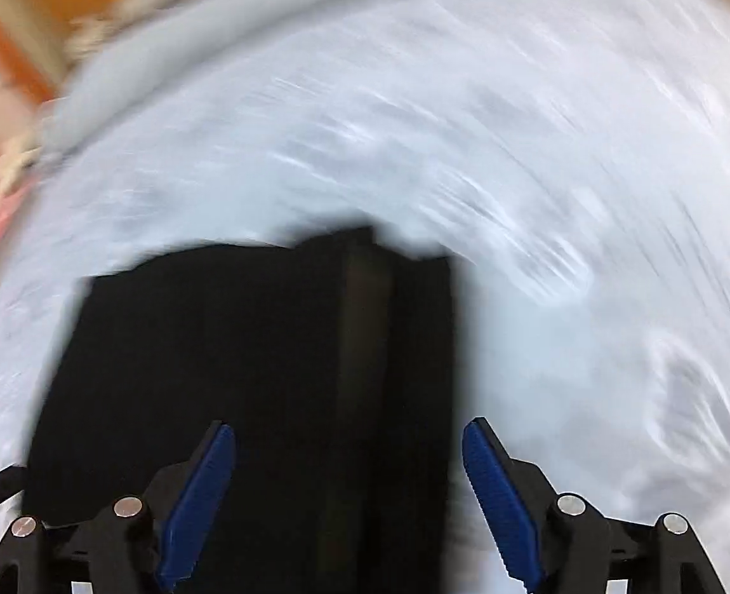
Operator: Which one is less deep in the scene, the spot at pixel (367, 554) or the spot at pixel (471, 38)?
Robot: the spot at pixel (367, 554)
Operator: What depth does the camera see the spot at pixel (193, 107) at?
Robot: around 614 mm
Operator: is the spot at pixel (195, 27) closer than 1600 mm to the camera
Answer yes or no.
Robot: yes
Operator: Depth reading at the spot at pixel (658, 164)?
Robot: around 209 mm
